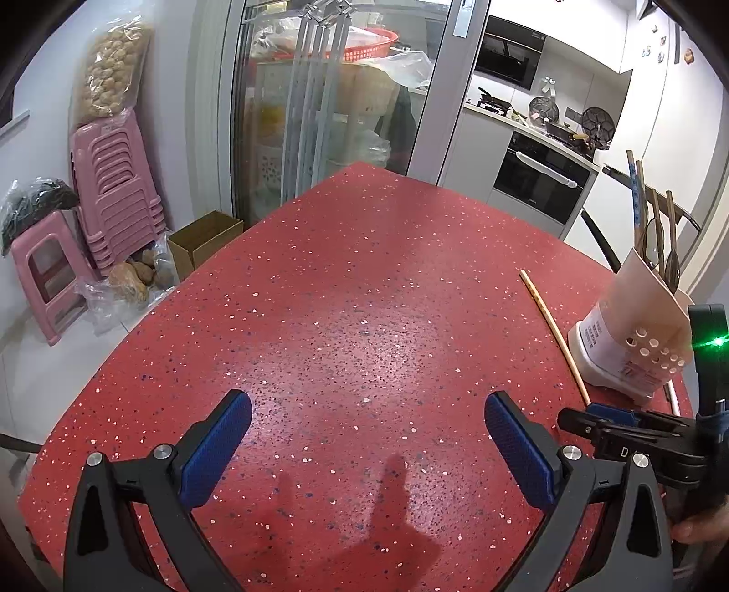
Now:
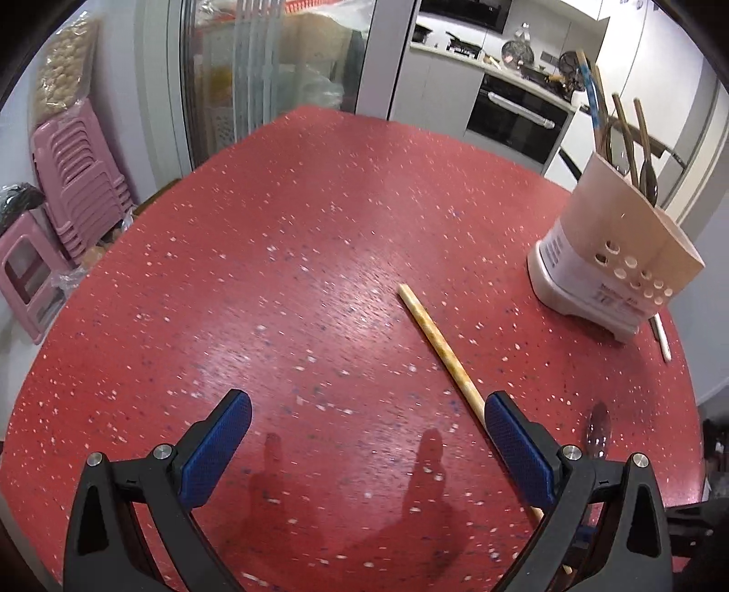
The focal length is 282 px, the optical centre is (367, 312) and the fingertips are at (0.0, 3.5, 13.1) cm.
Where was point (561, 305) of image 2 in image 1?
[594, 379]
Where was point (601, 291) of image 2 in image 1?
[627, 366]
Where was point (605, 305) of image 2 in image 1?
[629, 377]
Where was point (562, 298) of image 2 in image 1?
[597, 373]
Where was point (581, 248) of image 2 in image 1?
[616, 333]
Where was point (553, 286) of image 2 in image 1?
[590, 363]
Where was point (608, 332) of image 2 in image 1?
[629, 398]
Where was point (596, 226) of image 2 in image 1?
[630, 315]
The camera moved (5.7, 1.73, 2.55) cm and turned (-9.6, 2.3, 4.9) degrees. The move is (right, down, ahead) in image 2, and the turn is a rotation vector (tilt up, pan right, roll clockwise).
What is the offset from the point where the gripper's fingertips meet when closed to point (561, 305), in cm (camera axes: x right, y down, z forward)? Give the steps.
Match in image 1: (594, 379)
Lens distortion: too large to triangulate
Estimated depth ≈ 20.2 cm
Right of the camera ≈ 16.7 cm
Down from the camera ≈ -0.6 cm
Offset = (right, down, depth) - fingertips = (16.7, -0.6, 20.2) - (0.0, 3.5, 13.1) = (16.7, -4.1, 7.1) cm
Between the fingers? no
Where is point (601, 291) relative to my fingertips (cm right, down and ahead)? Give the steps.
Match in image 1: (627, 366)
Lens distortion: too large to triangulate
Estimated depth ≈ 17.5 cm
Right of the camera ≈ 19.6 cm
Down from the camera ≈ -1.7 cm
Offset = (right, down, depth) - fingertips = (19.6, -1.7, 17.5) - (0.0, 3.5, 13.1) = (19.6, -5.2, 4.4) cm
Between the fingers? no
